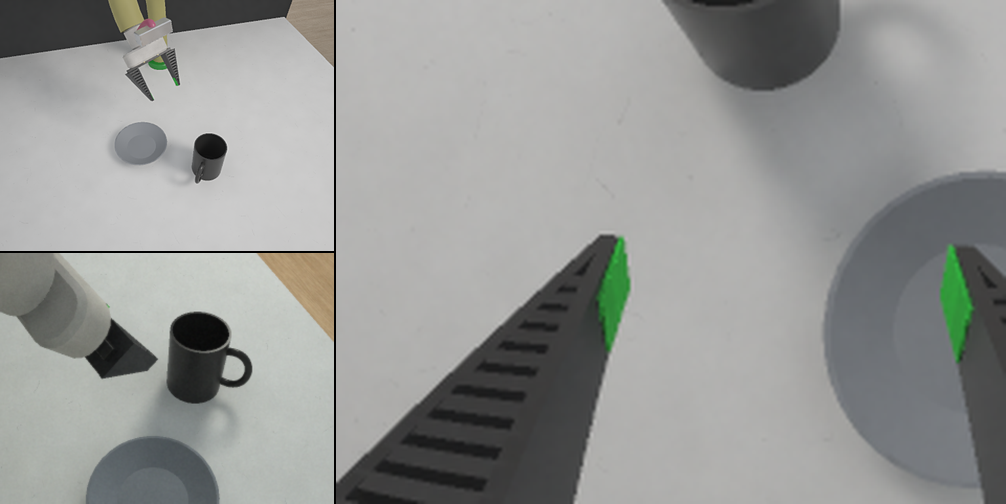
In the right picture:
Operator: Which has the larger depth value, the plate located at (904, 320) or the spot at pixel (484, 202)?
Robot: spot at pixel (484, 202)
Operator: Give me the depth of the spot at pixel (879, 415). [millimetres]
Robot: 296
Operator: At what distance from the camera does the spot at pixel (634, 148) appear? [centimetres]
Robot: 35
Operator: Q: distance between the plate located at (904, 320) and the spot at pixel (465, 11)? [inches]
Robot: 12
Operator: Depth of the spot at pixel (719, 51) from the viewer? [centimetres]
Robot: 29
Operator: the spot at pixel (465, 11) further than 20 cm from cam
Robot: yes
